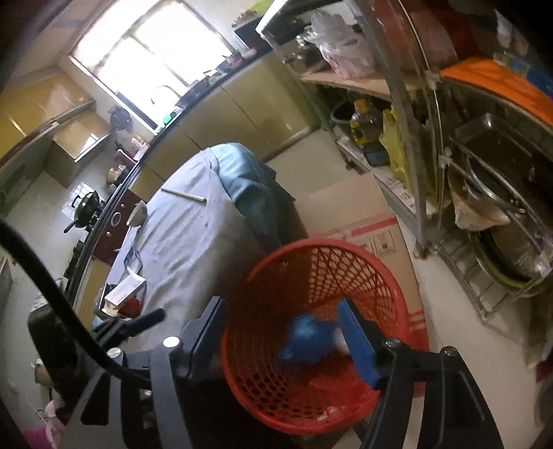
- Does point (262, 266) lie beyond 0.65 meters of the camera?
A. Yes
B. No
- B
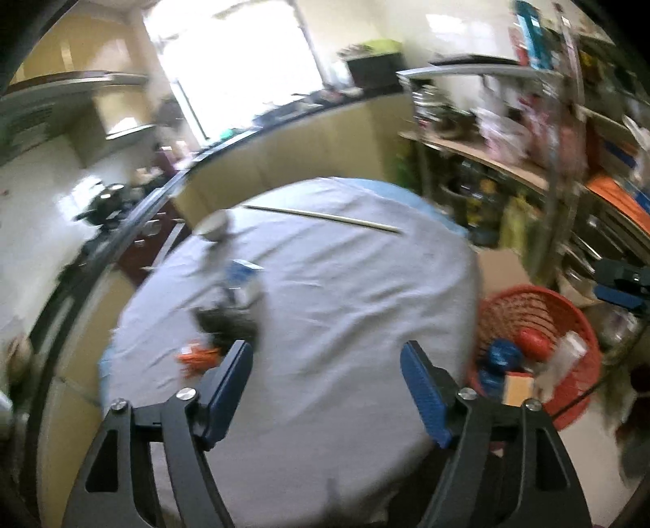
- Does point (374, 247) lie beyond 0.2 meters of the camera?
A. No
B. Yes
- B
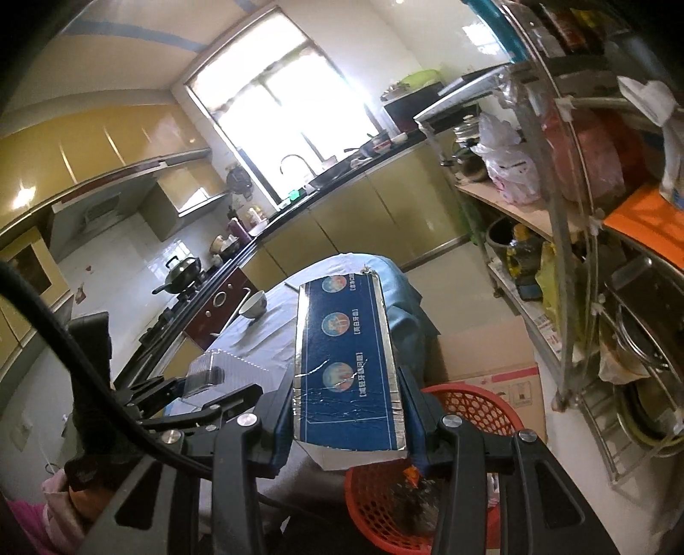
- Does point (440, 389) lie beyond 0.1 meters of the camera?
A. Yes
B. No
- A
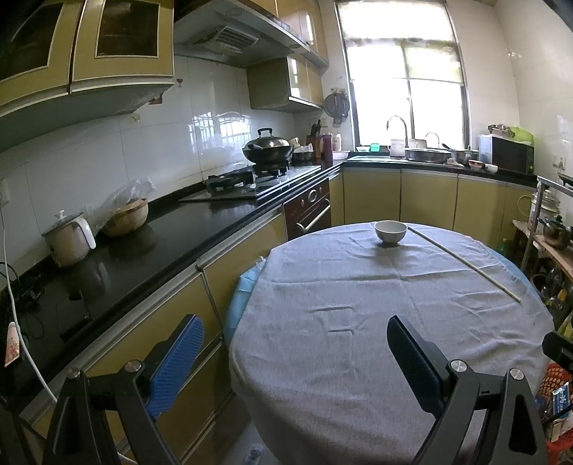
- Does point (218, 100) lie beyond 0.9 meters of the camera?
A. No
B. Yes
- B
